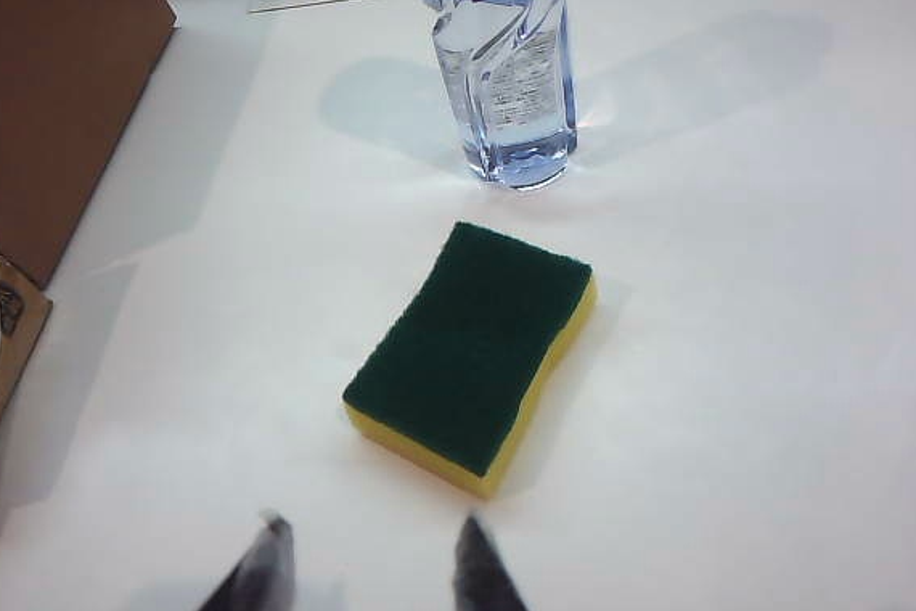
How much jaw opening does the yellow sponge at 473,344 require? Just about 68 mm.
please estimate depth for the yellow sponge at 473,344 It's roughly 307 mm from the lens.
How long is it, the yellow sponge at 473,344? Looks like 106 mm.
